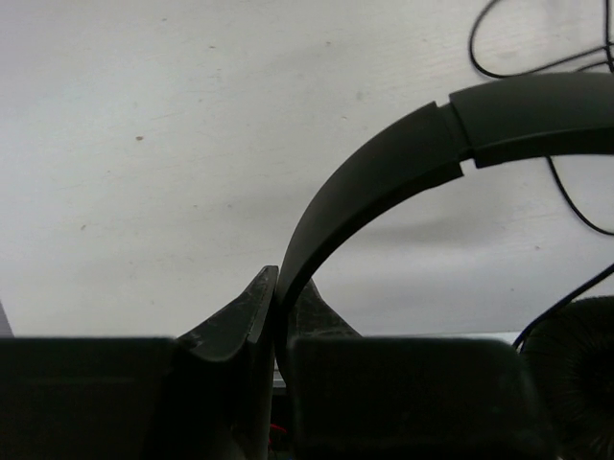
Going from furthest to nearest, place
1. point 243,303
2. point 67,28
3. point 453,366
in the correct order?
point 67,28 → point 243,303 → point 453,366

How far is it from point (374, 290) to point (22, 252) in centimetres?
38.8

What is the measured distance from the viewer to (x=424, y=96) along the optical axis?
27.4cm

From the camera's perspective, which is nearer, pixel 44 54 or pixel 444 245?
pixel 444 245

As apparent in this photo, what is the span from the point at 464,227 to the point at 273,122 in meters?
0.17

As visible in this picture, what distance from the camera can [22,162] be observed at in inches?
15.09

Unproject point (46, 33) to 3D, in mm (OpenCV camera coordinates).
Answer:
(-229, -181, 336)

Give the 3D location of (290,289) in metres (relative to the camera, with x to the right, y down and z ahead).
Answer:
(-0.002, 0.014, 0.095)

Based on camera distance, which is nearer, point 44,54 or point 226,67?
point 226,67

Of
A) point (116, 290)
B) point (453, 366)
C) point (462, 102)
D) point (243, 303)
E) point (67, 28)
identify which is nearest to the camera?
point (453, 366)

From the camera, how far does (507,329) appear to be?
11.96 inches

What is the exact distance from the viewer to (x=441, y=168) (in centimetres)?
6.9

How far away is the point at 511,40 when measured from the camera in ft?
0.82

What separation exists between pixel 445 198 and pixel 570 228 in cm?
9.0

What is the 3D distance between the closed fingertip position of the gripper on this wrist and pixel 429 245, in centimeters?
18.8

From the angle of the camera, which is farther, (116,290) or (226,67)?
(116,290)

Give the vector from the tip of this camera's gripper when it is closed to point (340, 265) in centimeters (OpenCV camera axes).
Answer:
(4.0, 1.1, 17.7)

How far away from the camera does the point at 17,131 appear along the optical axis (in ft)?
1.23

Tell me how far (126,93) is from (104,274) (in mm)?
187

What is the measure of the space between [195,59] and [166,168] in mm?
97

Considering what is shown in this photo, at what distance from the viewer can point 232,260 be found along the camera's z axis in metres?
0.35

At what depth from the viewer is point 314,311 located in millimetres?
97

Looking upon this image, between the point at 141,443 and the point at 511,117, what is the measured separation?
0.248ft

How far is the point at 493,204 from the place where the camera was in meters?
0.28

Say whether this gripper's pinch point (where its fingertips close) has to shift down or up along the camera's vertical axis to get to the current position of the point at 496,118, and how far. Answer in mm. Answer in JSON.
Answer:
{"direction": "up", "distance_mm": 38}

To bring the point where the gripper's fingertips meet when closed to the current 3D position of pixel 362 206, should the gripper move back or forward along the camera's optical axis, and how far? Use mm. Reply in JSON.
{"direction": "back", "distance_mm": 73}

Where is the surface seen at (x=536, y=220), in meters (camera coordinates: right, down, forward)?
(0.176, -0.010, 0.277)
